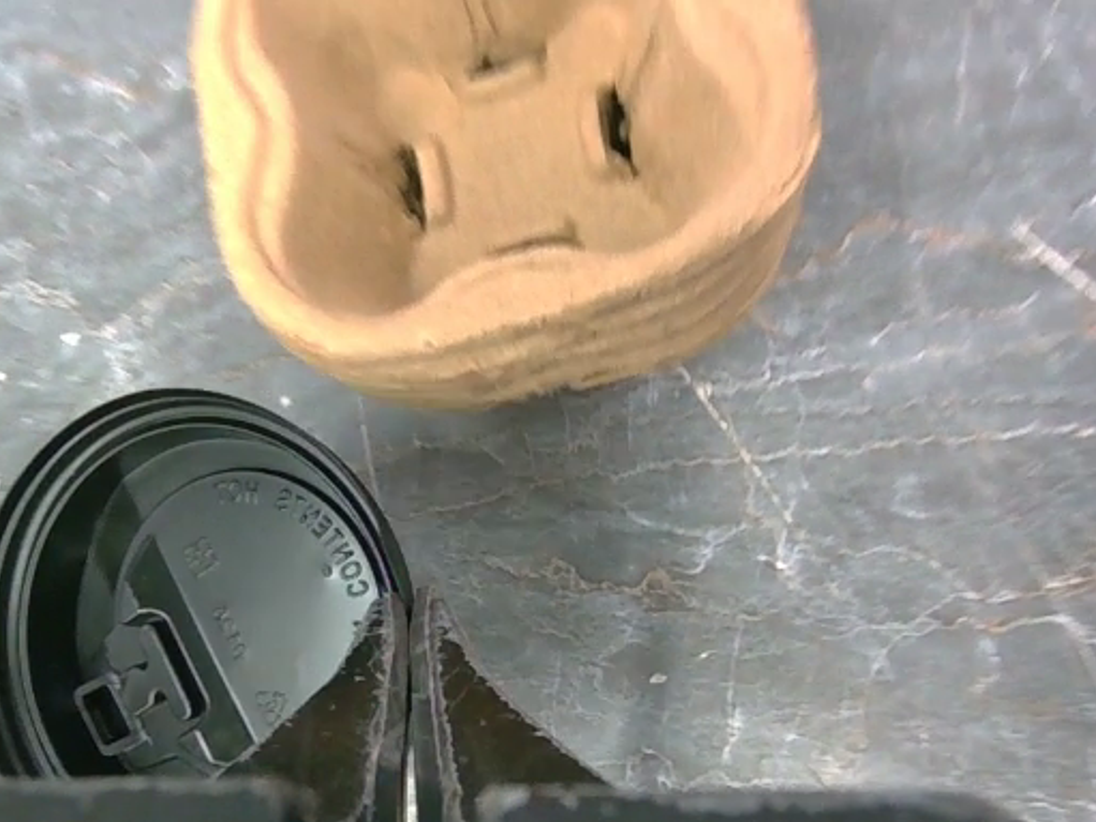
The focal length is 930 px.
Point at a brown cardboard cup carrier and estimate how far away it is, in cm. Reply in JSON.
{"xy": [505, 166], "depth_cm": 20.0}
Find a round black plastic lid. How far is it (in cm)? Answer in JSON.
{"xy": [189, 565], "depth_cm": 17.4}
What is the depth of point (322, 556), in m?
0.164
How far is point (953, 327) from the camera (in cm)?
20.8
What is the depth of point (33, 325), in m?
0.276
